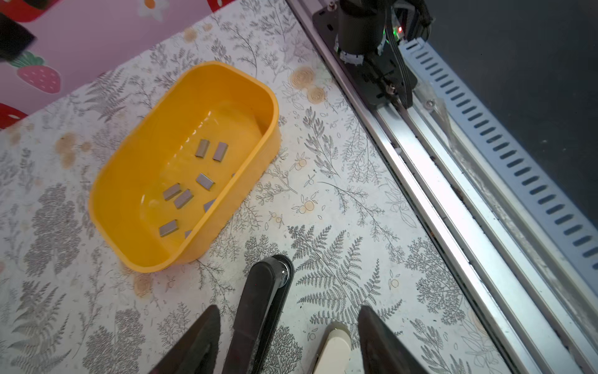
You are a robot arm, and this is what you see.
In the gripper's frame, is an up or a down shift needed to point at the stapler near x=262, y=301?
Down.
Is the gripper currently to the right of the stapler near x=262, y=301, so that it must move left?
Yes
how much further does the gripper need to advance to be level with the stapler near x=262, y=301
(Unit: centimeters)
6.7 centimeters.
